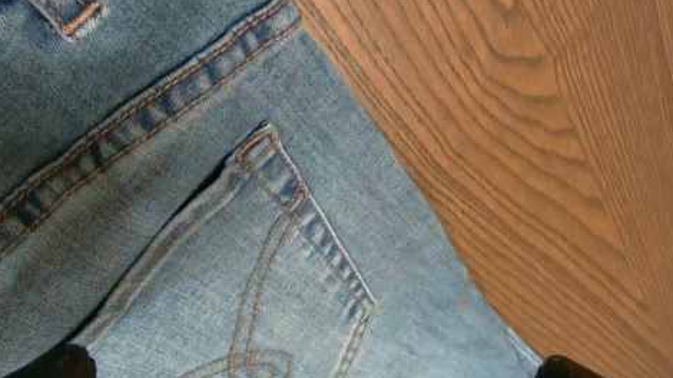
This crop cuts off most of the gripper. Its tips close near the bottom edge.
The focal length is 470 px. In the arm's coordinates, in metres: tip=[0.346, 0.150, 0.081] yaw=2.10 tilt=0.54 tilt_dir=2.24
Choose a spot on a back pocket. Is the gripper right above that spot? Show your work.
Back pocket: pixel (221, 335)
Where the gripper would land: (184, 218)
Offset right in the image ≈ 0.010 m
Offset up in the image ≈ -0.057 m
Image right, in the arm's axes = (cos(yaw), sin(yaw)) = (cos(2.10), sin(2.10)) = (-0.505, 0.863)
Image up, in the arm's axes = (-sin(yaw), cos(yaw)) = (-0.863, -0.505)
Move = offset right * image right + offset up * image up = 0.010 * (-0.505, 0.863) + (-0.057) * (-0.863, -0.505) = (0.044, 0.037) m
New position = tip + move = (0.346, 0.150) + (0.044, 0.037) = (0.390, 0.187) m
Distance to move = sqrt(0.044^2 + 0.037^2) = 0.057 m
Lined up (within 0.02 m)? 0.057 >= 0.02, so no
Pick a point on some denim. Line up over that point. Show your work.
Denim: pixel (138, 196)
Where the gripper would land: (184, 218)
Offset right in the image ≈ -0.015 m
Offset up in the image ≈ 0.011 m
Image right, in the arm's axes = (cos(yaw), sin(yaw)) = (cos(2.10), sin(2.10)) = (-0.505, 0.863)
Image up, in the arm's axes = (-sin(yaw), cos(yaw)) = (-0.863, -0.505)
Move = offset right * image right + offset up * image up = -0.015 * (-0.505, 0.863) + 0.011 * (-0.863, -0.505) = (-0.002, -0.018) m
New position = tip + move = (0.346, 0.150) + (-0.002, -0.018) = (0.344, 0.132) m
Distance to move = sqrt((-0.002)^2 + (-0.018)^2) = 0.018 m
Lined up before moving (within 0.02 m)? 0.018 < 0.02, so yes
